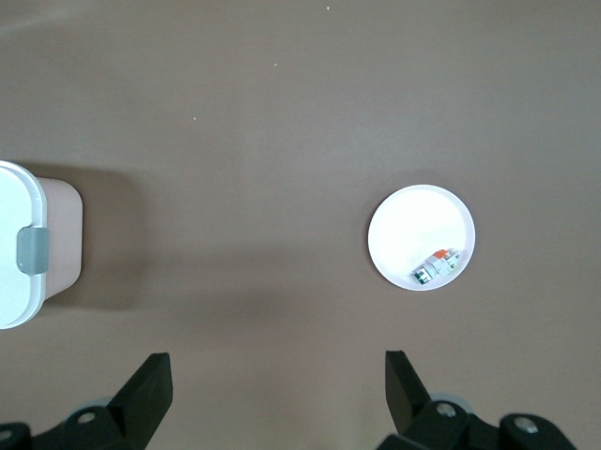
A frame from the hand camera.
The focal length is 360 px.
(1) Does point (338, 352) fall at a range of less than 0.5 m from the camera?
Solution: No.
(2) Estimate the distance from the camera to point (239, 409). No need to be exact.
Solution: 0.68 m.
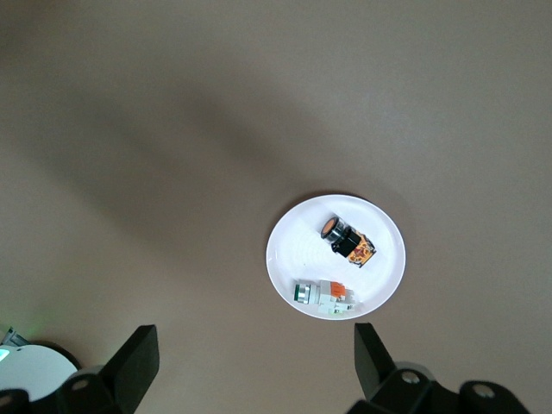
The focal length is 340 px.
(3) Does point (250, 342) fall at a range of less than 0.3 m from the camera?
Solution: No.
(4) Estimate the distance from the camera to point (216, 397). No need to be exact.
Solution: 0.56 m.
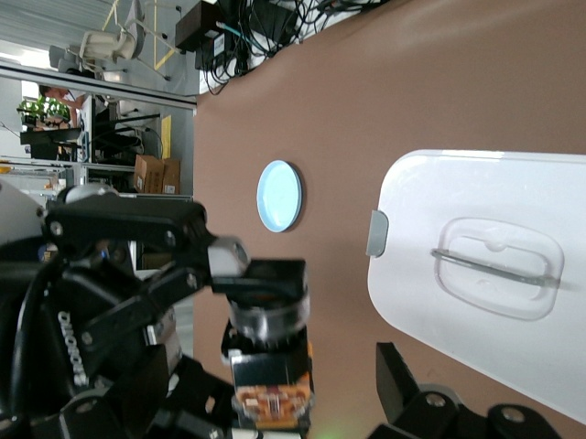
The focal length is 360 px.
(5) Does point (405, 288) fall at a range of less than 0.3 m from the camera?
Solution: No.
(6) Estimate the distance from the camera to point (402, 232). No need to be exact.
Solution: 0.46 m.
